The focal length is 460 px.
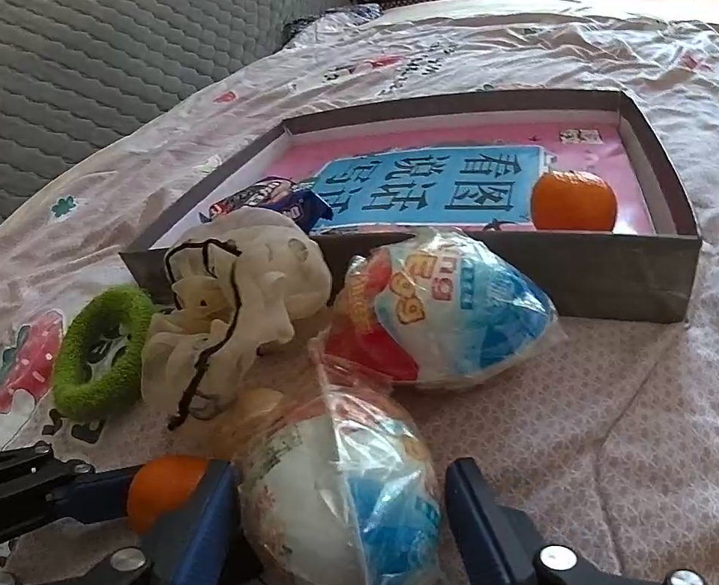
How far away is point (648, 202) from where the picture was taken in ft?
0.68

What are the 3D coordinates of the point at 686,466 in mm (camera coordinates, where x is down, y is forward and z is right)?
(48, 104, 98)

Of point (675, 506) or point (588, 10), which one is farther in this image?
point (588, 10)

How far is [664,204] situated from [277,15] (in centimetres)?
141.0

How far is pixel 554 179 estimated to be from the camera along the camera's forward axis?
18.2 cm

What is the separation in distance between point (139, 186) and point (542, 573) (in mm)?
485

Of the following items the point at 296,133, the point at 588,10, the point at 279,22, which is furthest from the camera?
the point at 279,22

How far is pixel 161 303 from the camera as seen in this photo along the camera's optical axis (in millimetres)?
268

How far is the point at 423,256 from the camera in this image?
136 millimetres

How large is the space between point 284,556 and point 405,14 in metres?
1.52

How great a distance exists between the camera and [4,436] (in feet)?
0.63

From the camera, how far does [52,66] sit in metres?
0.67

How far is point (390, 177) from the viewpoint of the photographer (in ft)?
0.99

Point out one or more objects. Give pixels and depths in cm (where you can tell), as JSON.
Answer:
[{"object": "grey box", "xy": [612, 284], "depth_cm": 15.6}, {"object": "snack packet", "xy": [268, 199]}]

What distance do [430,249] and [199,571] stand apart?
0.11 m

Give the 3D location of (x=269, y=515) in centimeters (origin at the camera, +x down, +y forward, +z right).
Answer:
(4.8, 9.1, -2.0)

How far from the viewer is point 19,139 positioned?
2.031ft

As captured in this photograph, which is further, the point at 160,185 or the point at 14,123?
the point at 14,123
